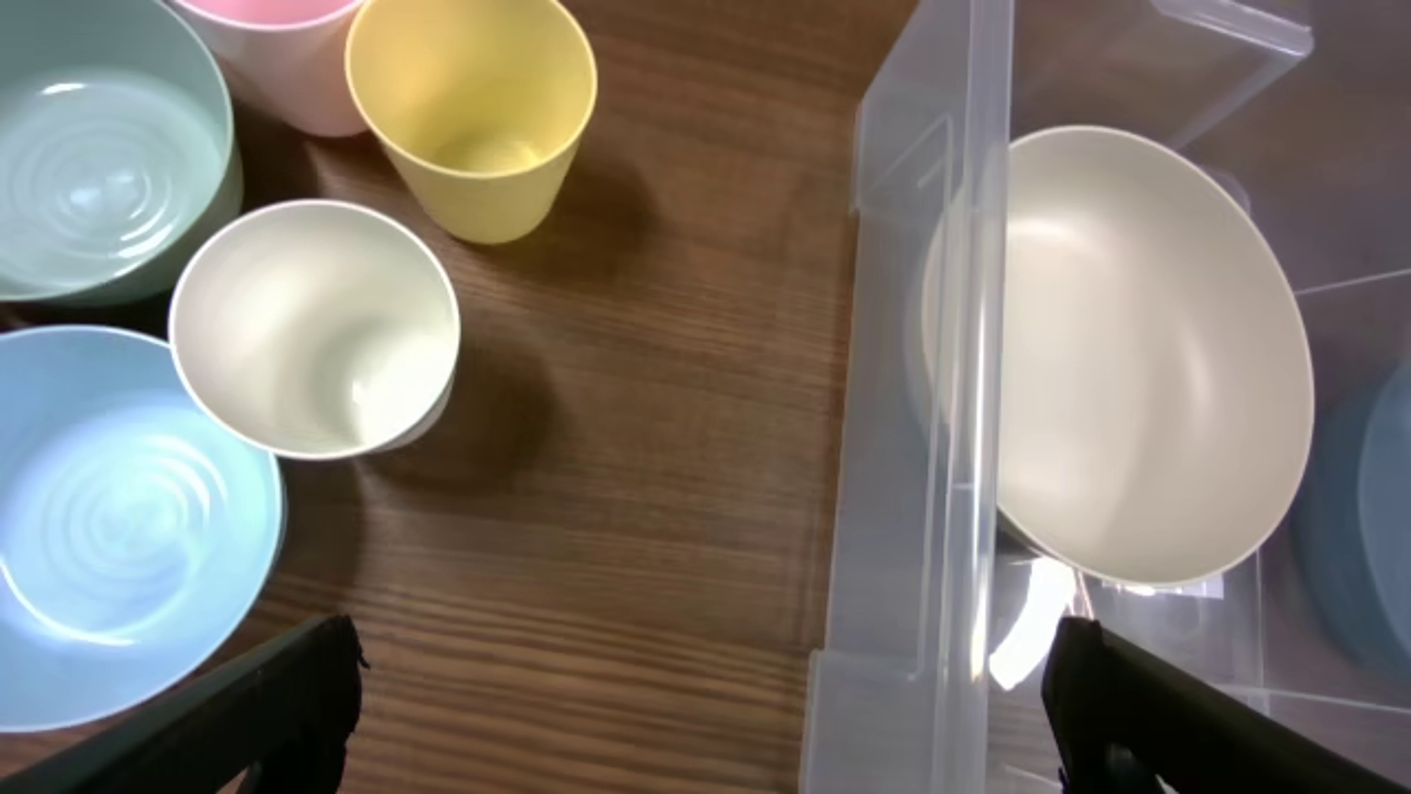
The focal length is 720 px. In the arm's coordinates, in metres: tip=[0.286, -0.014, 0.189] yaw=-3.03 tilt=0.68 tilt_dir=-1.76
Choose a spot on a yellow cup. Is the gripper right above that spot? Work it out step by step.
Yellow cup: pixel (472, 69)
Spot straight below the gripper: (586, 575)
Offset right in the image ≈ -0.054 m
Offset up in the image ≈ 0.191 m
Image right, in the arm's axes = (cos(yaw), sin(yaw)) = (cos(-3.03), sin(-3.03)) = (-0.994, -0.111)
Image up, in the arm's axes = (-sin(yaw), cos(yaw)) = (0.111, -0.994)
Move = offset right × image right + offset up × image up = -0.054 × (-0.994, -0.111) + 0.191 × (0.111, -0.994) = (0.075, -0.184) m
Target = tip + move = (0.286, -0.014) + (0.075, -0.184) = (0.361, -0.198) m
Length of the move = √(0.075² + (-0.184)²) = 0.199 m
Lined up (within 0.02 m)? 0.199 ≥ 0.02, so no
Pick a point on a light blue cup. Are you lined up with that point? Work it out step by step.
Light blue cup: pixel (139, 495)
Spot straight below the gripper: (586, 575)
Offset right in the image ≈ -0.161 m
Offset up in the image ≈ 0.028 m
Image right, in the arm's axes = (cos(yaw), sin(yaw)) = (cos(-3.03), sin(-3.03)) = (-0.994, -0.111)
Image up, in the arm's axes = (-sin(yaw), cos(yaw)) = (0.111, -0.994)
Move = offset right × image right + offset up × image up = -0.161 × (-0.994, -0.111) + 0.028 × (0.111, -0.994) = (0.163, -0.010) m
Target = tip + move = (0.286, -0.014) + (0.163, -0.010) = (0.449, -0.024) m
Length of the move = √(0.163² + (-0.010)²) = 0.163 m
Lined up (within 0.02 m)? 0.163 ≥ 0.02, so no
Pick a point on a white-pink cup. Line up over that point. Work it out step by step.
White-pink cup: pixel (276, 40)
Spot straight below the gripper: (586, 575)
Offset right in the image ≈ -0.109 m
Offset up in the image ≈ 0.167 m
Image right, in the arm's axes = (cos(yaw), sin(yaw)) = (cos(-3.03), sin(-3.03)) = (-0.994, -0.111)
Image up, in the arm's axes = (-sin(yaw), cos(yaw)) = (0.111, -0.994)
Move = offset right × image right + offset up × image up = -0.109 × (-0.994, -0.111) + 0.167 × (0.111, -0.994) = (0.127, -0.154) m
Target = tip + move = (0.286, -0.014) + (0.127, -0.154) = (0.413, -0.168) m
Length of the move = √(0.127² + (-0.154)²) = 0.200 m
Lined up before moving (within 0.02 m)? 0.200 ≥ 0.02, so no
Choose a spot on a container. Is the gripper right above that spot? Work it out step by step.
Container: pixel (1198, 73)
Spot straight below the gripper: (586, 575)
Offset right in the image ≈ 0.258 m
Offset up in the image ≈ 0.222 m
Image right, in the arm's axes = (cos(yaw), sin(yaw)) = (cos(-3.03), sin(-3.03)) = (-0.994, -0.111)
Image up, in the arm's axes = (-sin(yaw), cos(yaw)) = (0.111, -0.994)
Move = offset right × image right + offset up × image up = 0.258 × (-0.994, -0.111) + 0.222 × (0.111, -0.994) = (-0.232, -0.249) m
Target = tip + move = (0.286, -0.014) + (-0.232, -0.249) = (0.054, -0.263) m
Length of the move = √((-0.232)² + (-0.249)²) = 0.340 m
Lined up (within 0.02 m)? 0.340 ≥ 0.02, so no
